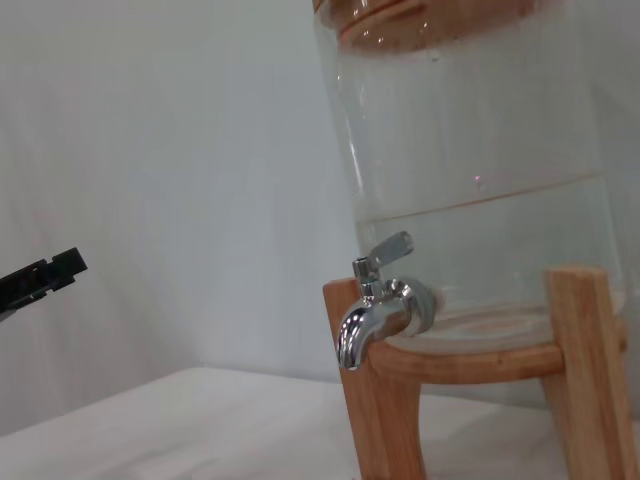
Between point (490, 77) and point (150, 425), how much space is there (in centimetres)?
52.4

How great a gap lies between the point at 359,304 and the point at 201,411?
1.354 feet

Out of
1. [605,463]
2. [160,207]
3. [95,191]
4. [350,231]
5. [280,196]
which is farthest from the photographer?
[95,191]

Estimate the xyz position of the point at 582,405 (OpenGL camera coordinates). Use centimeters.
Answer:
(12.3, -7.8, -29.4)

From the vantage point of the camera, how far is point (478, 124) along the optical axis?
1.025 ft

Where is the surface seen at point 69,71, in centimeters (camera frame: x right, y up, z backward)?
(-41.5, 27.7, -98.7)

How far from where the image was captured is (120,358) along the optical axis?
1.076 meters

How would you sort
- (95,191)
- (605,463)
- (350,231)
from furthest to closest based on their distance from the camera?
(95,191)
(350,231)
(605,463)

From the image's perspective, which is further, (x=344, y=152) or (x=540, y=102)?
(x=344, y=152)

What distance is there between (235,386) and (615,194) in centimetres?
49.7

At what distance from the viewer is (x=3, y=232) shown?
1.316 meters

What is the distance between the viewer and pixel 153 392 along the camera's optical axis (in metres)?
0.802

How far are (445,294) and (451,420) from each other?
215 millimetres

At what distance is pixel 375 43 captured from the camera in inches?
13.02

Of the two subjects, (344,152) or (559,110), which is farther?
(344,152)

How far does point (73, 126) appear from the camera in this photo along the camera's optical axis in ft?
3.337

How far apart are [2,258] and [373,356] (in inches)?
46.55

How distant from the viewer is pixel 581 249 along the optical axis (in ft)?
1.053

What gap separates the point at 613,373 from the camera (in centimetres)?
27.9

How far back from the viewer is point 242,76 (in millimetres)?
677

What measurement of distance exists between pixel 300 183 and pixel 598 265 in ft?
1.218

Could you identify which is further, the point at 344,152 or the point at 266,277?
the point at 266,277

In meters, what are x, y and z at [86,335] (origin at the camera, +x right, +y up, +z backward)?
(-0.460, -0.177, -1.168)
